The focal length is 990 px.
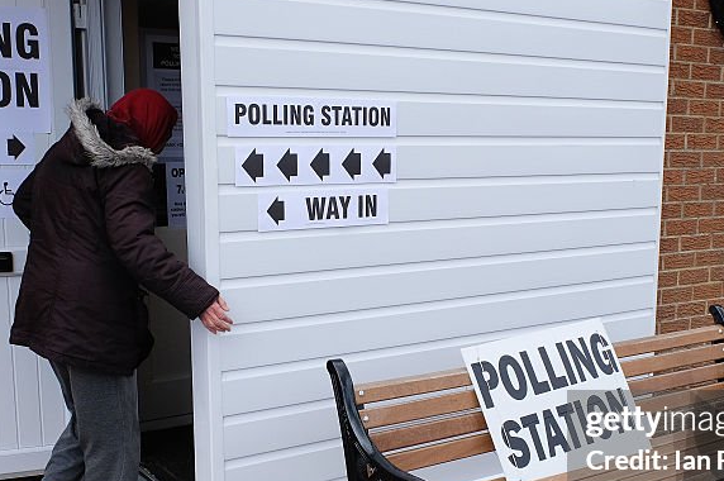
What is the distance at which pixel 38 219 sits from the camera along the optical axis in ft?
12.1

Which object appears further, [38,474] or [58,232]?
[38,474]

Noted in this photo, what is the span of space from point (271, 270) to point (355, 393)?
2.22 ft

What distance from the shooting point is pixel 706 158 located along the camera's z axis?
200 inches

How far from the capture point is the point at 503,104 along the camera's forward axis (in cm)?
422

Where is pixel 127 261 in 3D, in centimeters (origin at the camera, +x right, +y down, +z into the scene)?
(-81, 8, 352)

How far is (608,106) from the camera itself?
459 cm

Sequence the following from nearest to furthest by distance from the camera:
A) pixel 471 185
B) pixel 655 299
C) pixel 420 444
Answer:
pixel 420 444
pixel 471 185
pixel 655 299

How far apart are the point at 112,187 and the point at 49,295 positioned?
46 cm

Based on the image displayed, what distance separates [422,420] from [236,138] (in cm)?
121

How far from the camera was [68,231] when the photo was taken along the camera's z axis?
3.63 metres

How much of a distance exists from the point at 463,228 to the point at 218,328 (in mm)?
1203

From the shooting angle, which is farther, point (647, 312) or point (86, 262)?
point (647, 312)

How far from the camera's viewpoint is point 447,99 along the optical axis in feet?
13.3

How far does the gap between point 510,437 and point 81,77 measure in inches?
96.5

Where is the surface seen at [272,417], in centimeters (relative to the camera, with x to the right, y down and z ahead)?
(-34, 67, 374)

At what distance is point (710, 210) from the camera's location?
5.15 m

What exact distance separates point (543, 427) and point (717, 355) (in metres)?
1.13

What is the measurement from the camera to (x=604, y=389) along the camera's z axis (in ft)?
12.4

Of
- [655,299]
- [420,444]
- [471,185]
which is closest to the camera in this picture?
[420,444]

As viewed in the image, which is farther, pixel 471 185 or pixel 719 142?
pixel 719 142

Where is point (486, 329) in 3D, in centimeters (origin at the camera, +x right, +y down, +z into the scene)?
(55, 39, 429)

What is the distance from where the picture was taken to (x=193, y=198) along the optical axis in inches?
142
